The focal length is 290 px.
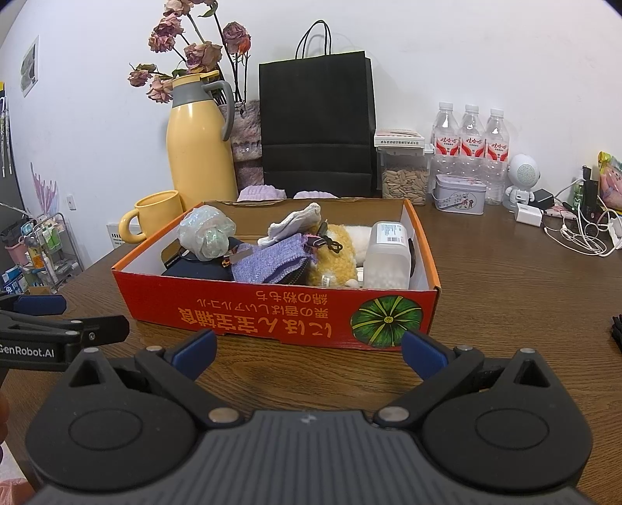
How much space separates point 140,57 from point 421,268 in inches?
43.42

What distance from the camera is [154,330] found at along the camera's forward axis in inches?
11.33

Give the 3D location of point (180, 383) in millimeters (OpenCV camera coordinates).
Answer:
(-34, 33, 66)

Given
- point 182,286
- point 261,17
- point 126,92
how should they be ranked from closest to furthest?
point 182,286 < point 261,17 < point 126,92

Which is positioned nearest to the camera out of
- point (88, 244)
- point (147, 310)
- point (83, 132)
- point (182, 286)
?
point (182, 286)

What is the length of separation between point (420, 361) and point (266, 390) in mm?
152

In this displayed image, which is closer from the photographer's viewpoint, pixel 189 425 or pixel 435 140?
pixel 189 425

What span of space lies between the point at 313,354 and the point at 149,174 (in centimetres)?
99.3

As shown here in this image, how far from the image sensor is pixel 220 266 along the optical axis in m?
0.344

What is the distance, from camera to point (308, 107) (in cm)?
56.2

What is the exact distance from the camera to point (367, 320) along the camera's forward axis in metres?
0.231

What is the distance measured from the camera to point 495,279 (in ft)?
1.077

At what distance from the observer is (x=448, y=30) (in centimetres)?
45.0

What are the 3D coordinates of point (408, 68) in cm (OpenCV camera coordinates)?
(22.6, -44.0, 53.6)

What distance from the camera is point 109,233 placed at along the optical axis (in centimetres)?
118.1

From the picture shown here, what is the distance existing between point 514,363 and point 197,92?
0.624m

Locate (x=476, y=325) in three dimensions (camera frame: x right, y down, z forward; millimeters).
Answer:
(173, 68, 262)

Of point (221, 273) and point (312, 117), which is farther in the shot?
point (312, 117)

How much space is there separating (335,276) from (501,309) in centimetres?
19.8

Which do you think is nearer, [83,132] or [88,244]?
[83,132]

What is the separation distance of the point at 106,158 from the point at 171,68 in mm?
540

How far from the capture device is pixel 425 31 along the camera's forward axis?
1.547ft

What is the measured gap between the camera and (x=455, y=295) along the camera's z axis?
311 mm
